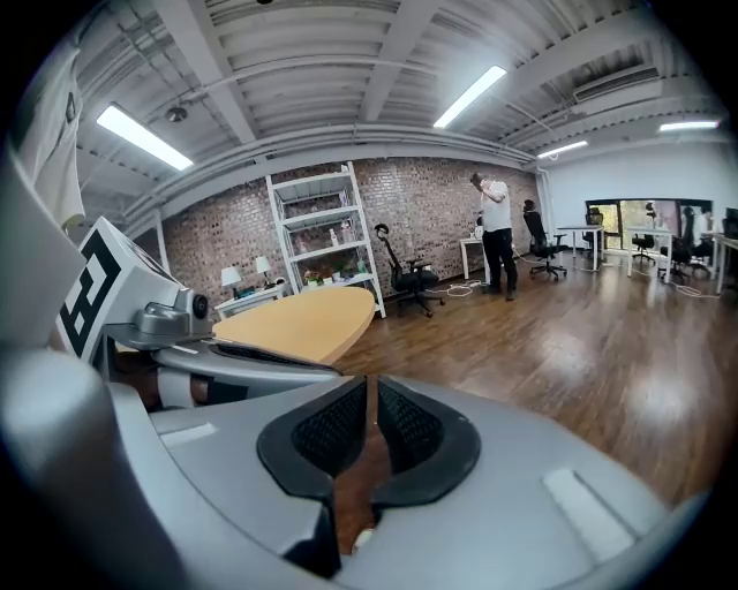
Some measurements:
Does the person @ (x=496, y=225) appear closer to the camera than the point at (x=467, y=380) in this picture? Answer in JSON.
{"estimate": false}
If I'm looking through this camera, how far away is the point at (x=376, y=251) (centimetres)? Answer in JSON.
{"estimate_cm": 265}
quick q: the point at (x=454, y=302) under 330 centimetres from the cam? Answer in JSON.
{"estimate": true}
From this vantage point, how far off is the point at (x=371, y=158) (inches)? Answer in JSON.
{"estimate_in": 93}
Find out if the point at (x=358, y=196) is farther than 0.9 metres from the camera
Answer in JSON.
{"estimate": true}
